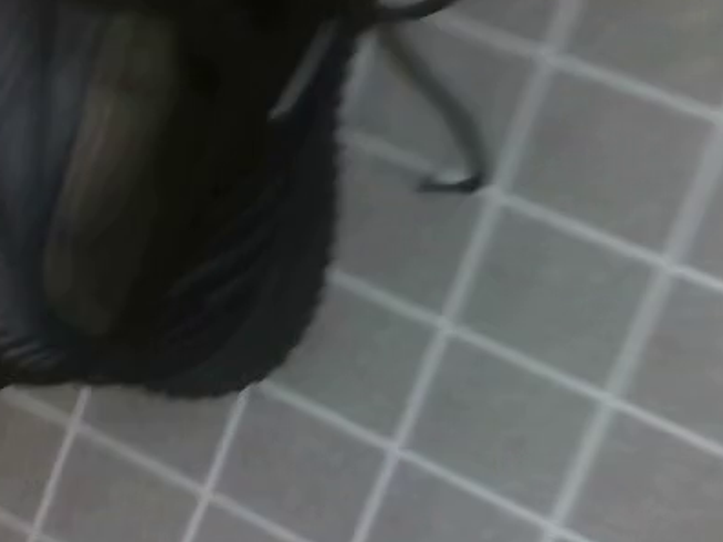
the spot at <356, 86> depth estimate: 31.0cm
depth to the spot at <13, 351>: 23.4cm
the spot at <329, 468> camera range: 31.3cm
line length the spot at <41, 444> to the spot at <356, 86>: 14.8cm
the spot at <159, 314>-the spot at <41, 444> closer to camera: the spot at <159, 314>
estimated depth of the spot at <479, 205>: 29.8cm
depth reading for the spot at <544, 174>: 29.2cm
